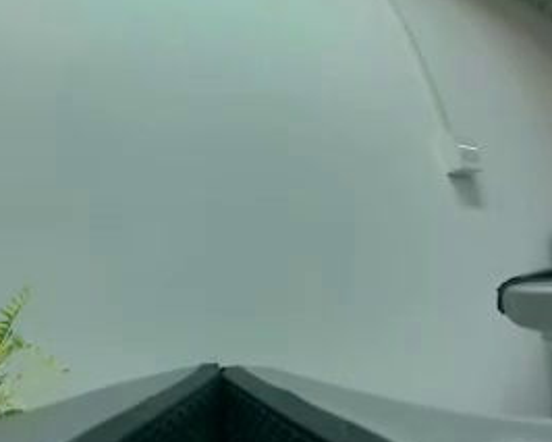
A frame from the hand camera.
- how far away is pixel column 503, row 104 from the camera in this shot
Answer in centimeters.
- Around 90.1cm
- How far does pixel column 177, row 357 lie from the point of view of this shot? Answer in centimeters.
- Around 41.0cm
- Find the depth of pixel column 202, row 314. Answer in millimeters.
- Around 438mm
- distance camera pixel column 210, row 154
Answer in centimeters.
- Around 50.6cm
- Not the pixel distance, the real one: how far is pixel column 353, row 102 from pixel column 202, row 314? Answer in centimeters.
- Around 52.1cm
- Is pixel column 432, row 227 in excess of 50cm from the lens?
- Yes
